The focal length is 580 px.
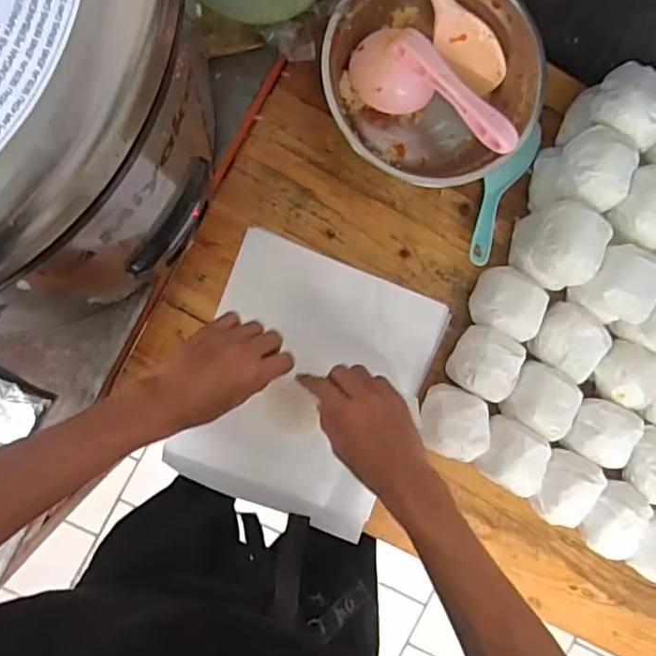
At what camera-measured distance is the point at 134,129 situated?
0.898ft

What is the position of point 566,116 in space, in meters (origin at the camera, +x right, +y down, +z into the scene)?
(0.275, -0.244, 0.674)

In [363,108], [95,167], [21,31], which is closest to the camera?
[21,31]

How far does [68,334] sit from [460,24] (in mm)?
522

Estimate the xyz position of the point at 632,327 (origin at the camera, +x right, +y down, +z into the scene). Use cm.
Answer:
(35.0, -0.1, 67.6)

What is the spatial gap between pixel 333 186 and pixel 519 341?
27.7 centimetres

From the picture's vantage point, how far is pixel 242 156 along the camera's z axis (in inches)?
25.17

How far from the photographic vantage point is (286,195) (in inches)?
25.59

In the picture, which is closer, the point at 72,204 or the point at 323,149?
the point at 72,204

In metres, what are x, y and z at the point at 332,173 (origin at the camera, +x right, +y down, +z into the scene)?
(0.005, -0.176, 0.659)

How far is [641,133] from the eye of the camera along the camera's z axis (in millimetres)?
614

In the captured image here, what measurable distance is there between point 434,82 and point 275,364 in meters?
0.336

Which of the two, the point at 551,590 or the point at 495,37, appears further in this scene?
the point at 551,590

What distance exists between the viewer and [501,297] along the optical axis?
64.9 cm

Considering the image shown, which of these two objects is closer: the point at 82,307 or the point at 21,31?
the point at 21,31

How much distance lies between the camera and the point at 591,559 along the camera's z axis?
0.714m

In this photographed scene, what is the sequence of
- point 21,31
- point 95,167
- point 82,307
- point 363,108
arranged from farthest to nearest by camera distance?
point 363,108 → point 82,307 → point 95,167 → point 21,31

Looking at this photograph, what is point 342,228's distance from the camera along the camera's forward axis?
2.179 feet

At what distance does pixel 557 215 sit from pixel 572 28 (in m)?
0.206

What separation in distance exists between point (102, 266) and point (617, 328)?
1.900 feet

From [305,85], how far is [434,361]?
347 mm

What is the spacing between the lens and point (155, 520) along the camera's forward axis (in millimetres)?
628

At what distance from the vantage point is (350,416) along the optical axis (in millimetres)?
537
